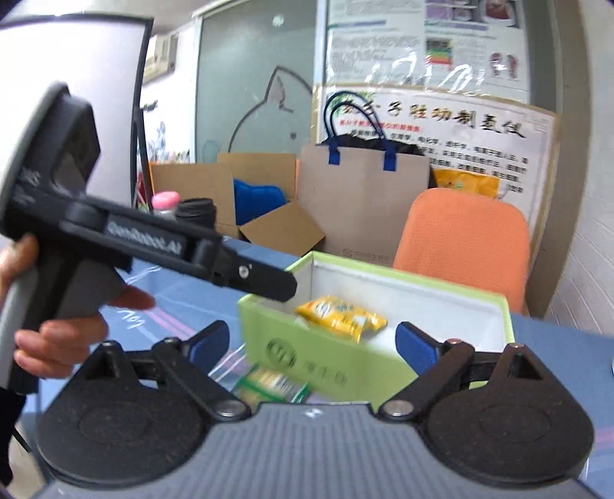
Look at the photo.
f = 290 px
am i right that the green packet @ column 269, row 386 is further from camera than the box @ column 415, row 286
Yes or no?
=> No.
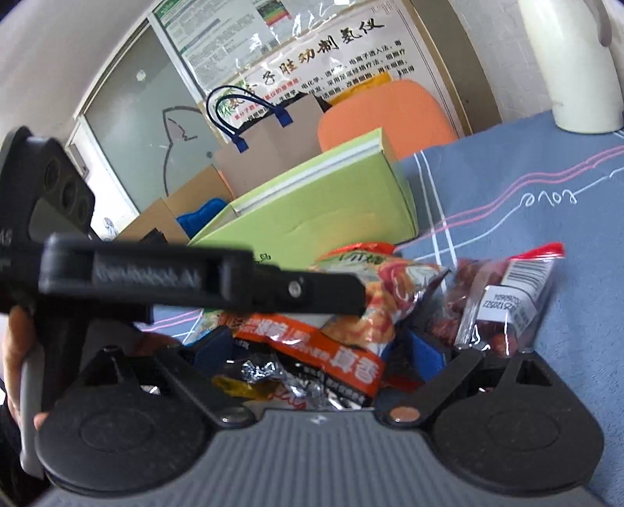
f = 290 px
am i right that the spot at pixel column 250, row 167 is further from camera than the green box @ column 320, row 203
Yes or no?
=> Yes.
